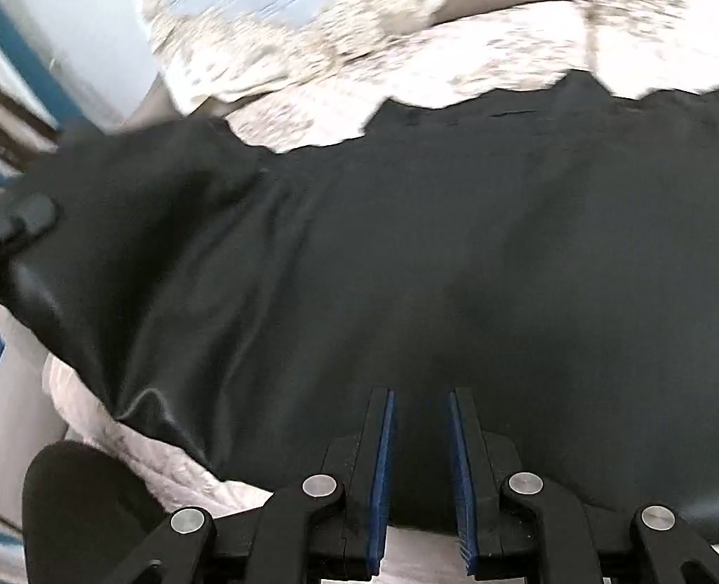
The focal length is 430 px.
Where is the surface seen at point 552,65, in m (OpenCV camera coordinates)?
(0.151, -0.186, 0.291)

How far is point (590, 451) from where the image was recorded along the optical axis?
0.345ft

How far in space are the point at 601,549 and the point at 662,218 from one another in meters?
0.13

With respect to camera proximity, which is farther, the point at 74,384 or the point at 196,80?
the point at 196,80

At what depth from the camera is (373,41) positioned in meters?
0.50

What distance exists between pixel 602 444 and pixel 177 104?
0.85 meters

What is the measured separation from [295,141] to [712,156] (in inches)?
13.49

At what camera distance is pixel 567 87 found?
22.5 cm

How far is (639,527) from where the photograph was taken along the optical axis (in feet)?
0.18

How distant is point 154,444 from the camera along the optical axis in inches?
9.65

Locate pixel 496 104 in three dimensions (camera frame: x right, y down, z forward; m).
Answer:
(0.084, -0.119, 0.245)

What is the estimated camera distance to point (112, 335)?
6.98 inches

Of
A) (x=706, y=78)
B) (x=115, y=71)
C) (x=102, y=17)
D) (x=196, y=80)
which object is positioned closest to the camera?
(x=706, y=78)

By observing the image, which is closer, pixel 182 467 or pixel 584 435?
pixel 584 435

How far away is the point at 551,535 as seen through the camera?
58 millimetres

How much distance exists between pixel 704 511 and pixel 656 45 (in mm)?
342

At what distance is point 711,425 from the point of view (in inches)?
3.40
